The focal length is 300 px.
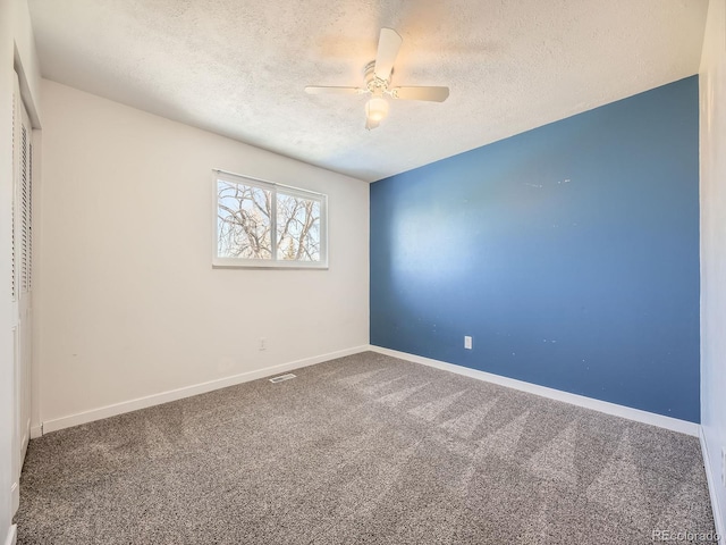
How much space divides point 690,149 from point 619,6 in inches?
47.9

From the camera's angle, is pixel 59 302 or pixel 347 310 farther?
pixel 347 310

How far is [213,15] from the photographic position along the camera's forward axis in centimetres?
156

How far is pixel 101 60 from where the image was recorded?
1884mm

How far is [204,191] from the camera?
111 inches

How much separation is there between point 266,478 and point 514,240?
9.13 ft

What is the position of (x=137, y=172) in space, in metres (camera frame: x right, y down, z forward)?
(-1.83, -0.81, 2.44)

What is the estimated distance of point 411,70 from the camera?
1981 mm

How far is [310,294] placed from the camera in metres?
3.68

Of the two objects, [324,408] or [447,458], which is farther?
[324,408]

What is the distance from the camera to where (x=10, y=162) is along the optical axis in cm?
124

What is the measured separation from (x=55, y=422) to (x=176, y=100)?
8.07ft

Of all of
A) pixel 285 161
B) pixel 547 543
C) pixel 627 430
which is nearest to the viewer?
pixel 547 543

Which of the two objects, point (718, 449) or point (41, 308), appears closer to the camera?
point (718, 449)

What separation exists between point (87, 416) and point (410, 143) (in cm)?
354

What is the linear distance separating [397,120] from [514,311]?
6.85 feet

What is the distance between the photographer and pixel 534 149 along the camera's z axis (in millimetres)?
2807

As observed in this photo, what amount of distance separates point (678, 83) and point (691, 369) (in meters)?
1.97

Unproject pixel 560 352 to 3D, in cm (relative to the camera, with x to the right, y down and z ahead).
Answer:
(173, 70, 263)

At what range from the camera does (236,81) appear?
2076 mm

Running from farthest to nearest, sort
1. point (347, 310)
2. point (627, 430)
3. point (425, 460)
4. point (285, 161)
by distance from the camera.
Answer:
point (347, 310) → point (285, 161) → point (627, 430) → point (425, 460)

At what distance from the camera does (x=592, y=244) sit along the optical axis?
2.47 m

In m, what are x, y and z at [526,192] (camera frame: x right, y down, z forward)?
(1.56, -0.76, 2.86)
